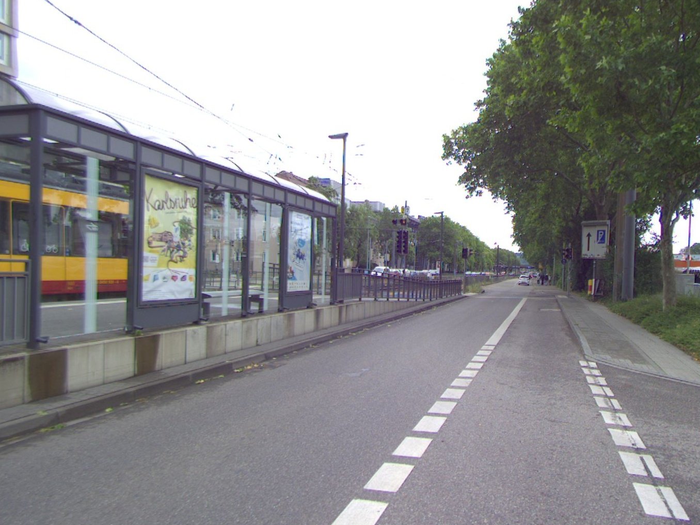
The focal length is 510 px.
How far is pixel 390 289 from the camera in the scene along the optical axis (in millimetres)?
18839

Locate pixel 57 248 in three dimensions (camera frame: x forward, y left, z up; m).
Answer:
(15.55, 8.34, 0.37)

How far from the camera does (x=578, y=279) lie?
3808 cm

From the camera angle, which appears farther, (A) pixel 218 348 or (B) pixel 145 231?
(A) pixel 218 348

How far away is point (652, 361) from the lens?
26.8ft

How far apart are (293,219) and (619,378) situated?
7.39 metres

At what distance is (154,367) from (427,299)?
54.7 feet

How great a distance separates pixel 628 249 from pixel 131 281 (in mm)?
20449

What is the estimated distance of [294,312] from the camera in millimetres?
11367

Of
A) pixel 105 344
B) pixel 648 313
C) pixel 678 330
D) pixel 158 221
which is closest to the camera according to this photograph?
pixel 105 344

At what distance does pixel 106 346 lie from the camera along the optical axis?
6.66m

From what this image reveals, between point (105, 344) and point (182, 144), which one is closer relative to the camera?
point (105, 344)

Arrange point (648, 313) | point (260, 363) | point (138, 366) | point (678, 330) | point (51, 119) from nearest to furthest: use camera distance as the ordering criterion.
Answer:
1. point (51, 119)
2. point (138, 366)
3. point (260, 363)
4. point (678, 330)
5. point (648, 313)

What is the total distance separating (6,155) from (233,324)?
4.00m

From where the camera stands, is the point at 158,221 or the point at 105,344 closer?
the point at 105,344

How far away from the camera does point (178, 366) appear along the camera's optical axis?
24.9 feet

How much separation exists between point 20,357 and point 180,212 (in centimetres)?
318

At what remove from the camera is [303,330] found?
38.3ft

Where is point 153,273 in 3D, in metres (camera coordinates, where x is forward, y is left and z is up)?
(7.67, 2.82, -0.16)

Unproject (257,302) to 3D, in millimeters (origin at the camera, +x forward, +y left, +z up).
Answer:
(10707, 1878, -801)

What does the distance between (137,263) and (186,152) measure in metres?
1.90

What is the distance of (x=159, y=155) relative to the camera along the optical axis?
773 cm

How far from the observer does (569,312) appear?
16.6 meters
